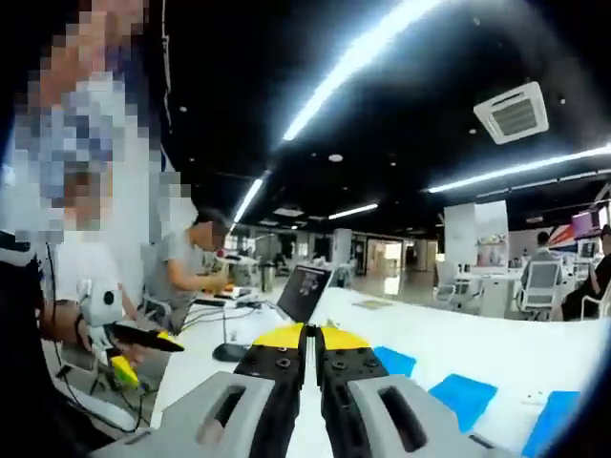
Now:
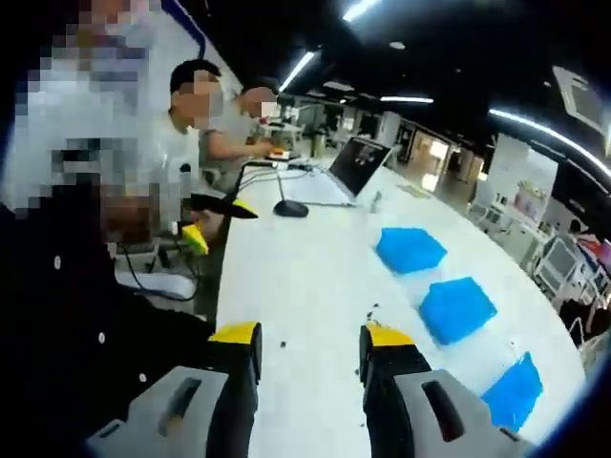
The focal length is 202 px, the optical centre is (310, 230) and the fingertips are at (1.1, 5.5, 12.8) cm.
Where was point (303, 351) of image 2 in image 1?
out of view
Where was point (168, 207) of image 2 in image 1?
[92, 333]
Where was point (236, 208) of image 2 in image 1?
[162, 341]
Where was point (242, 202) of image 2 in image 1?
[172, 338]
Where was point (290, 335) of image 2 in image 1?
out of view
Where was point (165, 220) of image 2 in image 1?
[94, 348]
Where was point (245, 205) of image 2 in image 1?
[170, 338]
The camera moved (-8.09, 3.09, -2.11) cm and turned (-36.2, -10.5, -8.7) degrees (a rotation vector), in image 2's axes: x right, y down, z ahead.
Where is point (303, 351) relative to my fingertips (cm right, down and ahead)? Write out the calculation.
Same point in image 1: out of view, so can't triangulate
Estimated depth ~ 24.2 cm
Right of the camera ~ -1.0 cm
Down from the camera ~ 16.7 cm
Offset = (right, down, depth) - fingertips = (-1.0, 16.7, 24.2) - (1.1, 5.5, 12.8) = (-2.1, 11.2, 11.4) cm
Would closing now pinch that exact spot? no
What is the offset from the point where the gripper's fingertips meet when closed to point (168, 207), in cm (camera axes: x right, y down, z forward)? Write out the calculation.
Same point in image 1: (92, 333)
Lens distortion: too large to triangulate
Estimated depth ~ 24.5 cm
Right of the camera ~ -21.1 cm
Down from the camera ~ -3.4 cm
Offset = (right, down, depth) - fingertips = (-21.1, -3.4, 24.5) - (1.1, 5.5, 12.8) = (-22.2, -8.9, 11.7) cm
Would closing now pinch that exact spot? no
